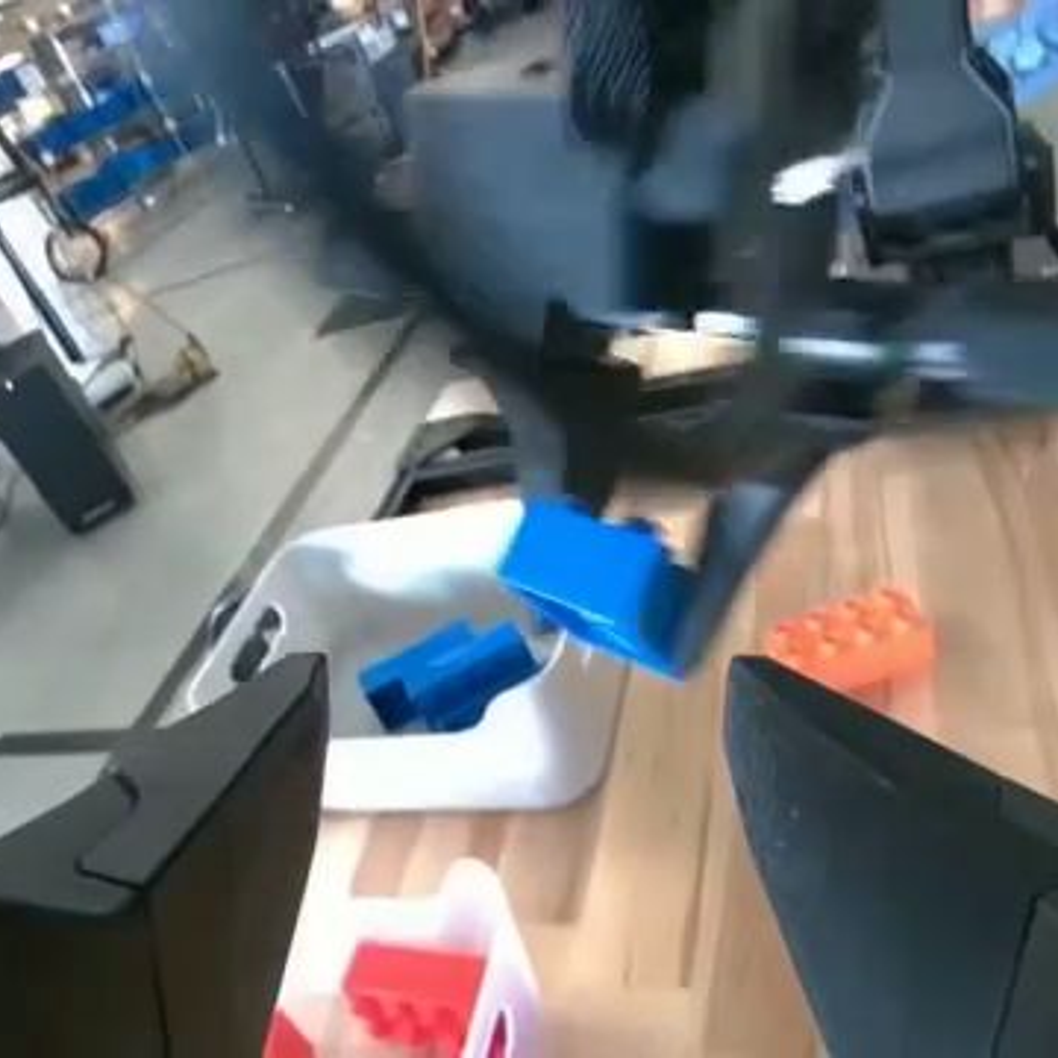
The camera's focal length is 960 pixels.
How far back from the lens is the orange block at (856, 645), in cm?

Roughly 40.1 centimetres from the viewpoint.

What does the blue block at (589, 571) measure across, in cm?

Around 4.2 centimetres across.

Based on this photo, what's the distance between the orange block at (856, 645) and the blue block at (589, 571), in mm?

Somewhere around 234 millimetres.

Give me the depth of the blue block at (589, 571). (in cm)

The blue block at (589, 571) sits about 21.6 centimetres away.

